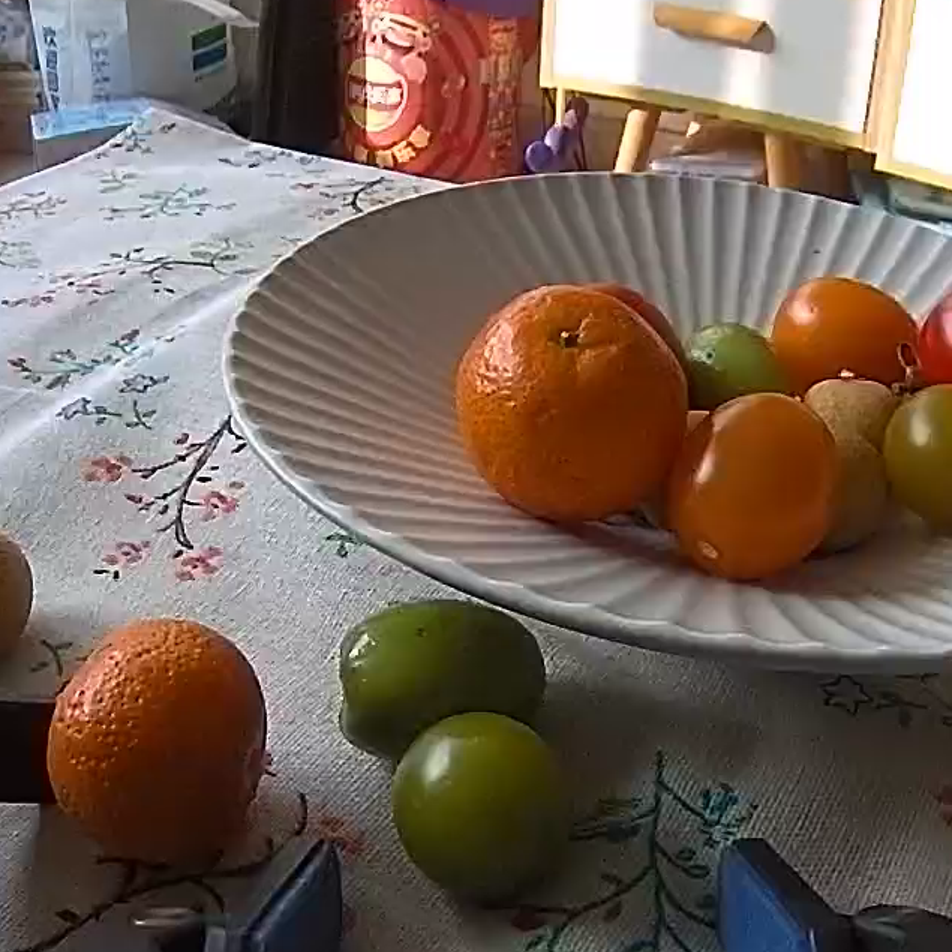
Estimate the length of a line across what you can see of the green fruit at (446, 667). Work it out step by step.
True size ≈ 3.1 cm
Opposite edges: (342, 698), (535, 641)
Size in pixels = √((535 − 342)² + (698 − 641)²) = 201 px
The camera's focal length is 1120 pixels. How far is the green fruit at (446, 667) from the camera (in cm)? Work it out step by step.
Depth = focal length × true size / size in pixels = 1120 × 3.1 / 201 = 17.3 cm
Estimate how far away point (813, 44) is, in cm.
96.3
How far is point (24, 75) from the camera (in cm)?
148.0
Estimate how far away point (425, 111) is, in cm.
126.3
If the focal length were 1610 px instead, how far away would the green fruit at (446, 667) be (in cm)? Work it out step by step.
Depth = focal length × true size / size in pixels = 1610 × 3.1 / 201 = 24.8 cm
